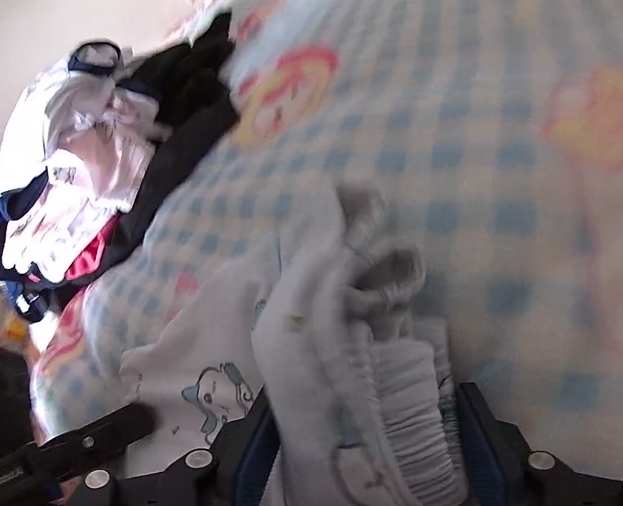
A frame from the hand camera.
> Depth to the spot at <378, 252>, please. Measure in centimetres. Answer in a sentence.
From the viewpoint of this photo, the spot at <378, 252> is 11.7 centimetres away.
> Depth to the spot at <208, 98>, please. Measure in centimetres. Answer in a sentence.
From the viewpoint of this photo, the spot at <208, 98> is 38.8 centimetres away.
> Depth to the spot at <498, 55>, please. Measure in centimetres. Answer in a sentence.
From the viewpoint of this photo, the spot at <498, 55> is 16.7 centimetres away.
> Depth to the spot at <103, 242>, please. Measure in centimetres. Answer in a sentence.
From the viewpoint of this photo, the spot at <103, 242> is 33.9 centimetres away.
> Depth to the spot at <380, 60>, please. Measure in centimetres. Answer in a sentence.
From the viewpoint of this photo, the spot at <380, 60> is 23.0 centimetres away.
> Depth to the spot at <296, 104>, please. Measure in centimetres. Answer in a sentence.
From the viewpoint of this photo, the spot at <296, 104> is 26.6 centimetres away.
